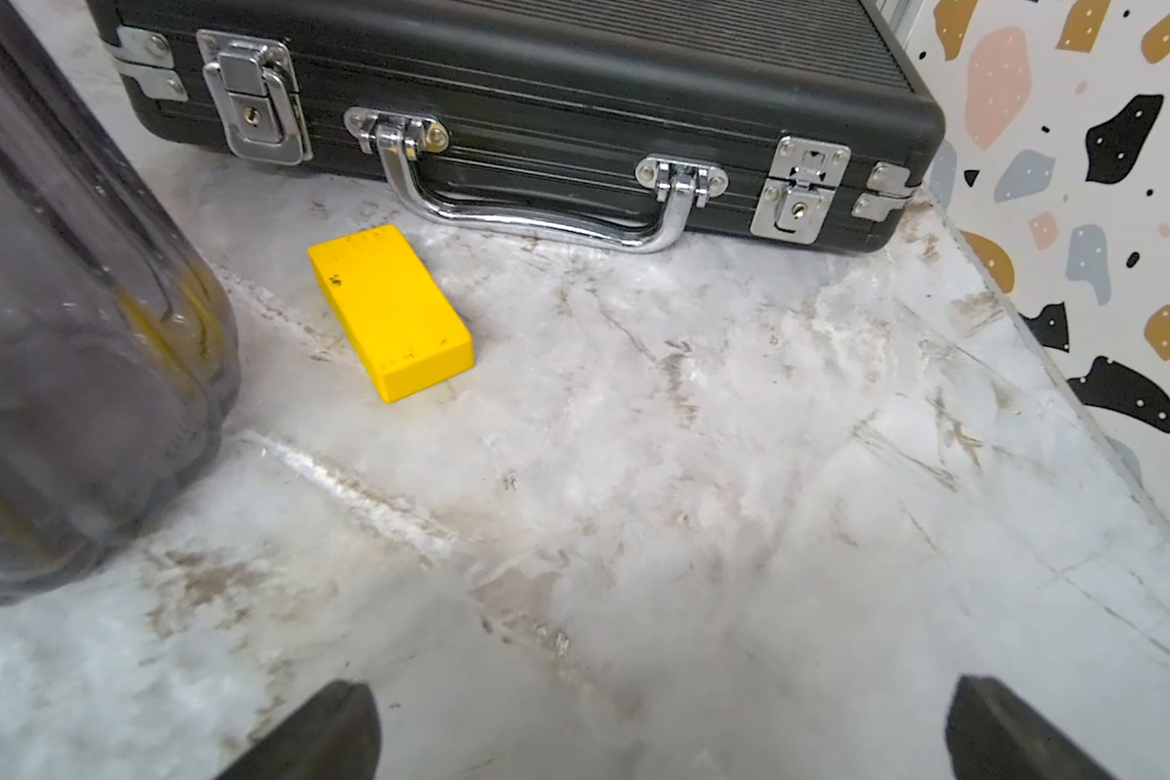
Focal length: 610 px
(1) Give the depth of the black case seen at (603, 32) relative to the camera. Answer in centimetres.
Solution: 21.2 centimetres
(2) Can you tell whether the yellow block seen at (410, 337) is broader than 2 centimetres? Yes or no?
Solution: yes
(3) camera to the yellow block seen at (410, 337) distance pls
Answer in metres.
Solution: 0.188 metres
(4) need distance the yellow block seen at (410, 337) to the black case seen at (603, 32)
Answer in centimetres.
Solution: 11.8 centimetres
